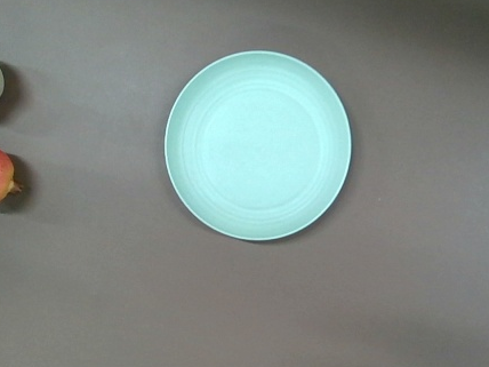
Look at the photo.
what depth is the pale mint green plate at pixel (259, 140) at 55.4 centimetres
will need to grip the pale mint green plate at pixel (259, 140), how wide is it 22.9 centimetres
